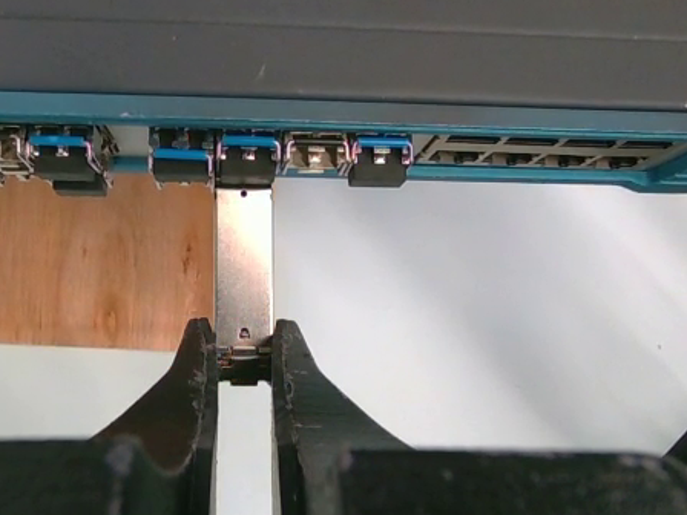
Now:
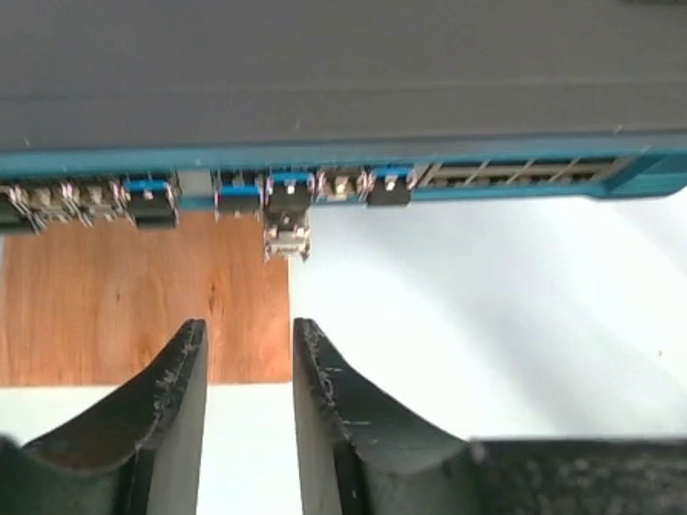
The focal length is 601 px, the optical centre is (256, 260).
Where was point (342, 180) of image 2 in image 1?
[318, 148]
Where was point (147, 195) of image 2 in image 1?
[62, 153]
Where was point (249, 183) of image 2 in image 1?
[195, 145]
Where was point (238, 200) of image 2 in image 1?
[181, 165]
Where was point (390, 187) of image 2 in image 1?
[380, 161]
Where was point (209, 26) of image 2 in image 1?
out of view
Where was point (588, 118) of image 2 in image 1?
[646, 88]
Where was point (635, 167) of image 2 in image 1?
out of view
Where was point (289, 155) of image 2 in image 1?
[246, 113]
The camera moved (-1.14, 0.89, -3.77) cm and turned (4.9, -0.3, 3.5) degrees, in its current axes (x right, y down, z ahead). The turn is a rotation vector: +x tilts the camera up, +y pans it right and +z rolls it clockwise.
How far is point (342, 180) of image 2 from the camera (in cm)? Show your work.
Same point in image 1: (318, 148)
Lens distortion: small
Without the rotation = (318, 148) rotated by (-4.9, 0.3, -3.5) degrees = (315, 197)
Shift in x = 315 − 342 = -27 px
Pixels from centre = 315 − 256 = 59 px
Depth = (focal length × move right − pixels from centre × move ahead) / shift = (601 × (-1.14) − 59 × (-3.77)) / (-27) = (-685.14 − (-222.43)) / (-27) = -462.71 / (-27) = 17.1 cm
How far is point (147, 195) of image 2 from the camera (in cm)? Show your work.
Same point in image 1: (62, 153)
Lens distortion: small
Without the rotation = (62, 153) rotated by (-4.9, 0.3, -3.5) degrees = (63, 217)
Shift in x = 63 − 147 = -84 px
Pixels from centre = 63 − 256 = -193 px
Depth = (focal length × move right − pixels from centre × move ahead) / shift = (601 × (-1.14) − (-193) × (-3.77)) / (-84) = (-685.14 − 727.61) / (-84) = -1412.75 / (-84) = 16.8 cm
